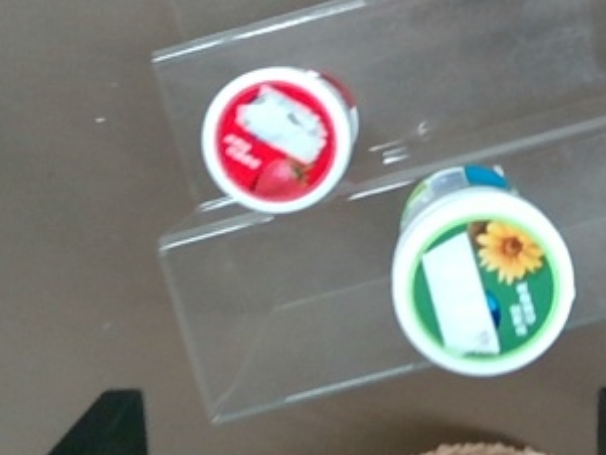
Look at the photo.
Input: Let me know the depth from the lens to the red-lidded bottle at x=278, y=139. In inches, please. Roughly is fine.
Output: 11 inches.
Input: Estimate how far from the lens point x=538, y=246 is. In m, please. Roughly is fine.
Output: 0.23 metres.
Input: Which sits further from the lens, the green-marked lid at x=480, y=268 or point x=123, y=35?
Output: Point x=123, y=35.
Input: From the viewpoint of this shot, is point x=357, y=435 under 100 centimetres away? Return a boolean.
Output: True
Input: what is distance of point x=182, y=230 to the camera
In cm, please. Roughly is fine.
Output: 33 centimetres.
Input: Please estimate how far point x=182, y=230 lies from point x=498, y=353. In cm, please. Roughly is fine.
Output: 15 centimetres.
